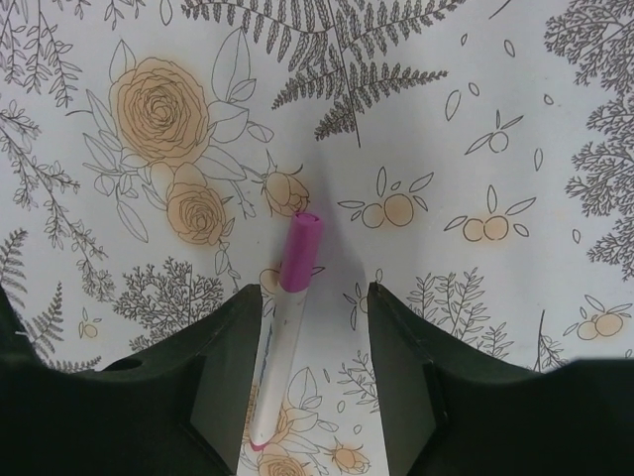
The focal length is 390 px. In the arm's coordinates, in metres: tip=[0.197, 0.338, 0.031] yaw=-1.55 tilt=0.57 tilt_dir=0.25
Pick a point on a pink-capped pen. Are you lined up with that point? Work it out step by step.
Pink-capped pen: at (302, 240)
Where the gripper would land: (319, 276)
Offset right in the picture ≈ -0.005 m
Offset up in the picture ≈ 0.018 m
Picture right, in the arm's axes = (cos(yaw), sin(yaw)) = (cos(-1.55), sin(-1.55)) = (0.021, -1.000)
Picture up, in the arm's axes = (-sin(yaw), cos(yaw)) = (1.000, 0.021)
Move = offset right * picture right + offset up * picture up = -0.005 * (0.021, -1.000) + 0.018 * (1.000, 0.021) = (0.018, 0.005) m
Target = tip + move = (0.197, 0.338) + (0.018, 0.005) = (0.215, 0.343) m
Distance to move = sqrt(0.018^2 + 0.005^2) = 0.019 m
Lined up (within 0.02 m)? 0.019 < 0.02, so yes
